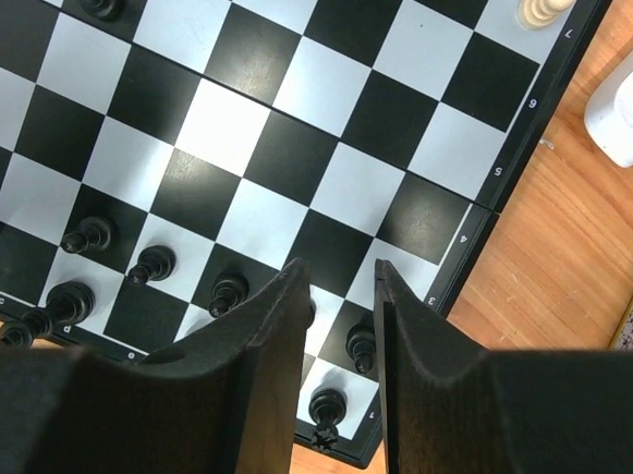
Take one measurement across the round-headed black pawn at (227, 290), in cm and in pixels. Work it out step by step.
Real size ≈ 1.8 cm
Opposite edges: (210, 302), (246, 279)
Size in pixels = √((246 − 210)² + (302 − 279)²) = 43 px
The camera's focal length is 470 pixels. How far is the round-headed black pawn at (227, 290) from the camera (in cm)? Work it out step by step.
Depth = focal length × real size ÷ size in pixels = 470 × 1.8 ÷ 43 = 19.7 cm
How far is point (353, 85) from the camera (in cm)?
19.6
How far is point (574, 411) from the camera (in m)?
0.031
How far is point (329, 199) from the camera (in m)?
0.204
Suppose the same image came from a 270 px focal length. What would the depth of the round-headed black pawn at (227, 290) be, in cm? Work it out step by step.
Depth = focal length × real size ÷ size in pixels = 270 × 1.8 ÷ 43 = 11.3 cm
